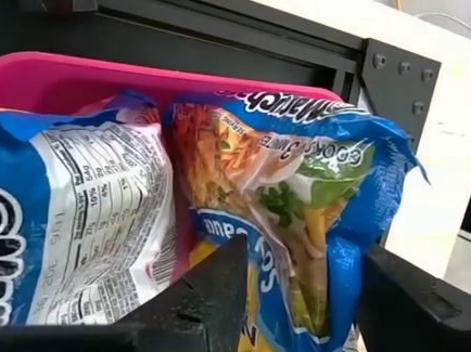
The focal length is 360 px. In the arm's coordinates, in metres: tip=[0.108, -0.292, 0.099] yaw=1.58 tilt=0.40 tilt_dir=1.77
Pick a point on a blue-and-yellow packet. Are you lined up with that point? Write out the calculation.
Blue-and-yellow packet: pixel (295, 217)
Going straight down, the gripper lands at: (306, 254)
Gap right in the picture: about -0.008 m
Gap up in the picture: about 0.016 m
Picture right, in the arm's axes = (cos(yaw), sin(yaw)) = (cos(1.58), sin(1.58)) = (-0.009, 1.000)
Picture up, in the arm's axes = (-sin(yaw), cos(yaw)) = (-1.000, -0.009)
Move = gap right * picture right + gap up * picture up = -0.008 * (-0.009, 1.000) + 0.016 * (-1.000, -0.009) = (-0.016, -0.008) m
New position = tip + move = (0.108, -0.292) + (-0.016, -0.008) = (0.092, -0.300) m
Length of the move = sqrt((-0.016)^2 + (-0.008)^2) = 0.018 m
Lined up (within 0.02 m)? 0.018 < 0.02, so yes
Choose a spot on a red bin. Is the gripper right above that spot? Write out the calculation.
Red bin: pixel (89, 80)
Going straight down, the gripper lands at: (306, 254)
Gap right in the picture: about -0.057 m
Gap up in the picture: about 0.053 m
Picture right, in the arm's axes = (cos(yaw), sin(yaw)) = (cos(1.58), sin(1.58)) = (-0.009, 1.000)
Picture up, in the arm's axes = (-sin(yaw), cos(yaw)) = (-1.000, -0.009)
Move = gap right * picture right + gap up * picture up = -0.057 * (-0.009, 1.000) + 0.053 * (-1.000, -0.009) = (-0.052, -0.057) m
New position = tip + move = (0.108, -0.292) + (-0.052, -0.057) = (0.056, -0.349) m
Length of the move = sqrt((-0.052)^2 + (-0.057)^2) = 0.077 m
Lined up (within 0.02 m)? 0.077 >= 0.02, so no
